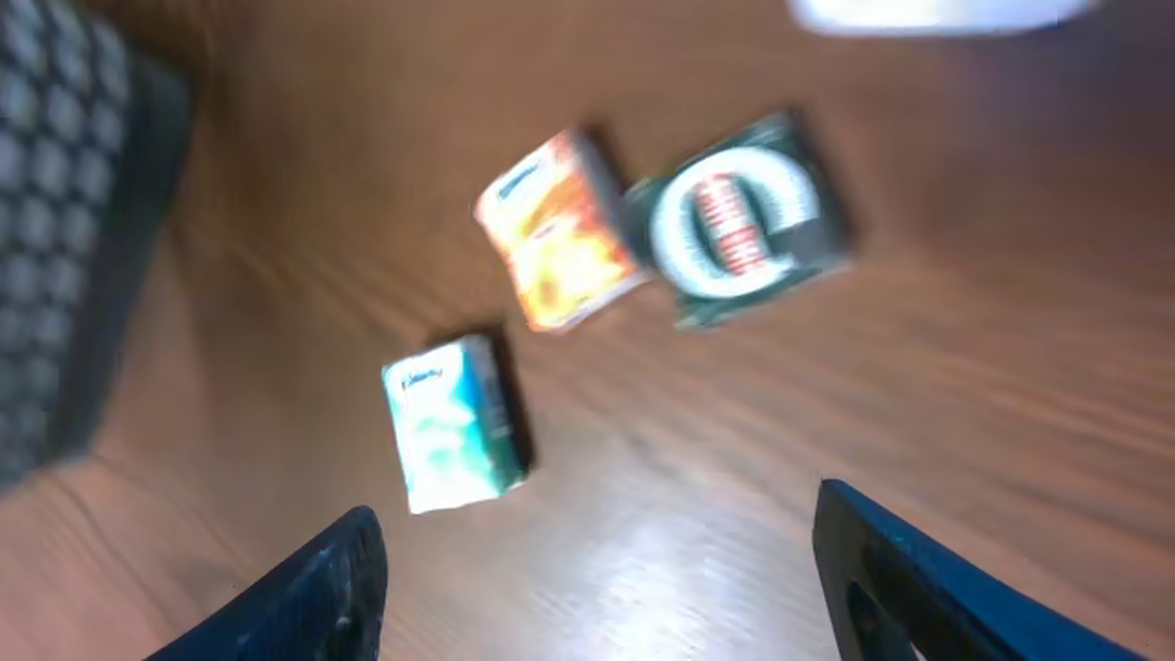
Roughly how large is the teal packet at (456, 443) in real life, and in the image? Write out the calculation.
Physical size ~ 7.2 cm
Endpoints: (435, 349), (469, 501)
Size in pixels = sqrt((469 - 435)**2 + (501 - 349)**2) = 156 px
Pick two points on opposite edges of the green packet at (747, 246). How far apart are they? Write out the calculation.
Physical size ~ 6.1 cm
Endpoints: (701, 154), (772, 296)
Size in pixels = sqrt((772 - 701)**2 + (296 - 154)**2) = 159 px
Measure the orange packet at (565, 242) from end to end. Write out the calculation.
Physical size ~ 7.3 cm
Endpoints: (525, 158), (597, 307)
Size in pixels = sqrt((597 - 525)**2 + (307 - 158)**2) = 165 px
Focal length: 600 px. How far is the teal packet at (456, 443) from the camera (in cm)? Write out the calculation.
Depth = focal length * physical size / size in pixels = 600 * 7.2 / 156 = 27.7 cm
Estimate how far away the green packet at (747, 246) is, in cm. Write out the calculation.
Depth = focal length * physical size / size in pixels = 600 * 6.1 / 159 = 23.0 cm
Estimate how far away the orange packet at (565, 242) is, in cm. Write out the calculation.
Depth = focal length * physical size / size in pixels = 600 * 7.3 / 165 = 26.5 cm
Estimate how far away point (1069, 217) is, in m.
0.201
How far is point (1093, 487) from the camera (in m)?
0.197
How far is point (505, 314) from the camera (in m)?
0.299
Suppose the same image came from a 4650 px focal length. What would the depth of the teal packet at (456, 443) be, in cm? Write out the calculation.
Depth = focal length * physical size / size in pixels = 4650 * 7.2 / 156 = 214.6 cm
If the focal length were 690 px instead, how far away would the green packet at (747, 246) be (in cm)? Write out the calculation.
Depth = focal length * physical size / size in pixels = 690 * 6.1 / 159 = 26.5 cm
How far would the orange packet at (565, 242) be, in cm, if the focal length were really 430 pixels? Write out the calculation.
Depth = focal length * physical size / size in pixels = 430 * 7.3 / 165 = 19.0 cm
